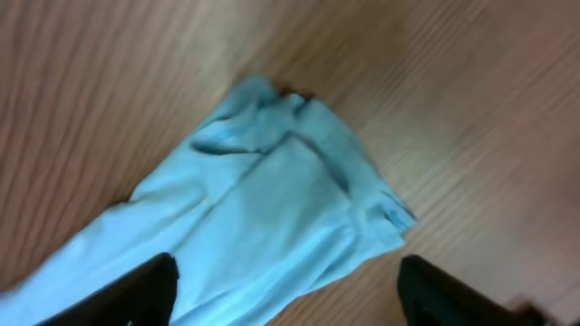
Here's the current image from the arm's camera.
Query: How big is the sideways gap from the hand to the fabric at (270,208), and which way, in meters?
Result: 0.014 meters to the left
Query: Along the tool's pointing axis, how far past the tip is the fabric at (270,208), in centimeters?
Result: Around 12.9 centimeters
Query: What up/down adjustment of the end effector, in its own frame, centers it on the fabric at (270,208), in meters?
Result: 0.062 meters down
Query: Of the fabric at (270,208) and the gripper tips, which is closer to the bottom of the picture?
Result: The gripper tips
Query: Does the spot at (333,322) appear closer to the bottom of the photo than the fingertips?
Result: Yes
